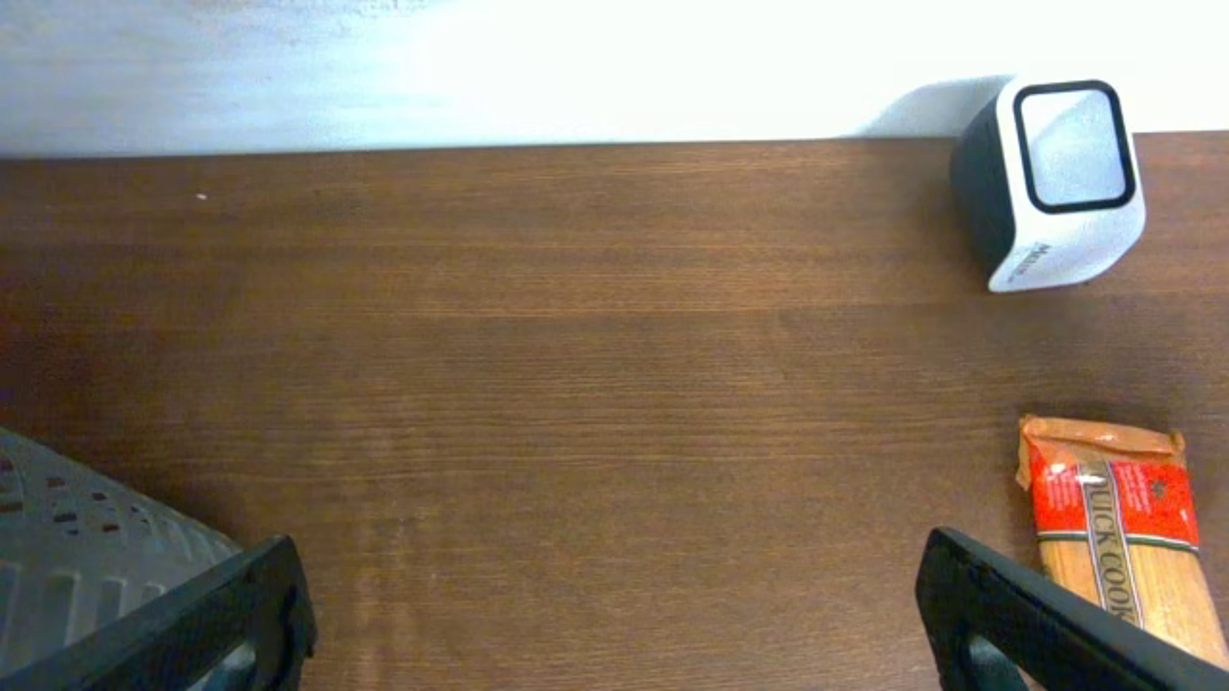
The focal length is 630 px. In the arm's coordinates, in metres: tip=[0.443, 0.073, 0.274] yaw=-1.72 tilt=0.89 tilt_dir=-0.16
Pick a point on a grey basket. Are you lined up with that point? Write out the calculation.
Grey basket: pixel (100, 548)
Spot straight below the gripper: (608, 618)
Error right in the picture ≈ -0.179 m
Error up in the picture ≈ 0.017 m
Picture right, in the arm's axes = (cos(yaw), sin(yaw)) = (cos(-1.72), sin(-1.72)) = (-0.149, -0.989)
Picture up, in the arm's axes = (-sin(yaw), cos(yaw)) = (0.989, -0.149)
Move = error right × picture right + error up × picture up = -0.179 × (-0.149, -0.989) + 0.017 × (0.989, -0.149) = (0.043, 0.174) m
Goal = tip + move = (0.443, 0.073) + (0.043, 0.174) = (0.486, 0.247) m
Distance to move = √(0.043² + 0.174²) = 0.179 m
Lined up (within 0.02 m)? 0.179 ≥ 0.02, so no
